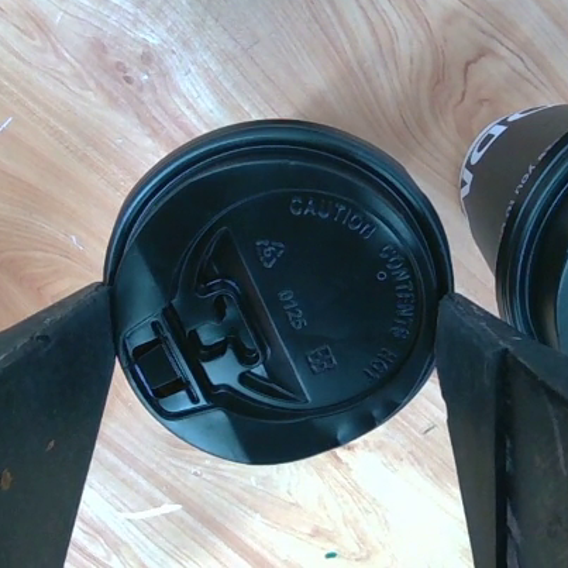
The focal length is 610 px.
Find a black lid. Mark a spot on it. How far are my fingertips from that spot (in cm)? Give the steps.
Where the fingertips would meet: pixel (274, 299), depth ≈ 14.9 cm
Black lid: pixel (281, 272), depth ≈ 13.8 cm
Forward = object depth - fingertip depth = 13.8 - 14.9 = -1.1 cm
Right of the fingertips ≈ 0.2 cm
Down from the fingertips ≈ -0.7 cm
Straight-line distance = √(forward² + right² + down²) = √((-1.1)² + 0.2² + (-0.7)²) = 1.3 cm
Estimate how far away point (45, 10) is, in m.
0.24
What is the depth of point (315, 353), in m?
0.14
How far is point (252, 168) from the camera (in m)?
0.13
